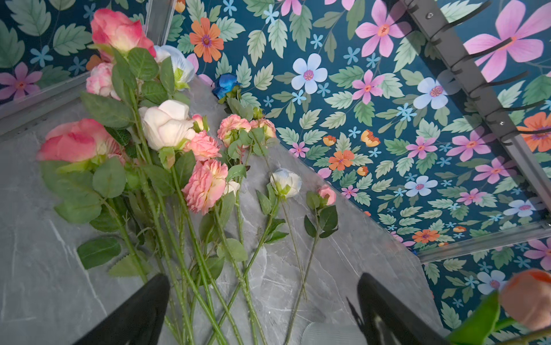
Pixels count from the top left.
What is the close pink rosebud at (98, 82)'s position relative to the fingertips, in the tool frame? Roughly is fine. Spell it out.
Twenty-one centimetres to the left, eight centimetres up, twenty centimetres forward
If you want to line up with the pink rose at (203, 189), is it a left or a right move?
Left
If the end effector travels 40 centimetres straight along where it's pointed, does it stop short of the pink rose at (203, 189)?
Nope
